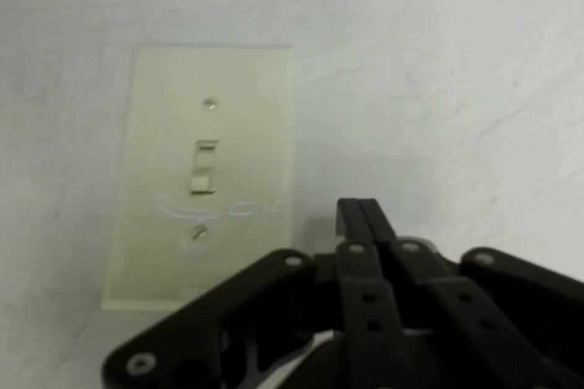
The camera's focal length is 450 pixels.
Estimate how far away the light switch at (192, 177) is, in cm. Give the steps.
Physical size ≈ 8.0 cm
Endpoints: (119, 175), (292, 180)
Size in the image = sqrt((292 - 119)^2 + (180 - 175)^2) = 173 px
Depth = focal length * physical size / size in the image = 450 * 8.0 / 173 = 20.8 cm
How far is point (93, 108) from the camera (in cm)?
21.6
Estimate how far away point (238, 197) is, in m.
0.21
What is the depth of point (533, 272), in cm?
11.3
